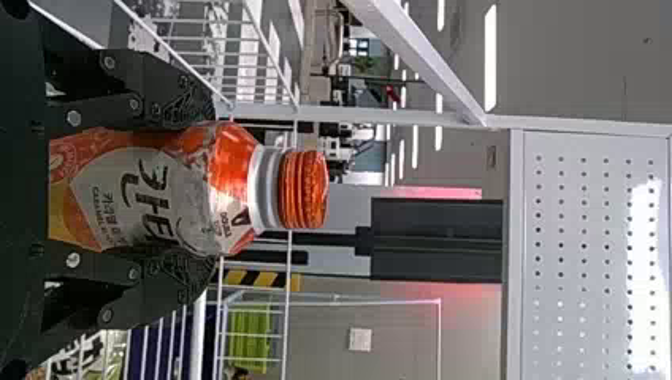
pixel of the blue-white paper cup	Not in this picture
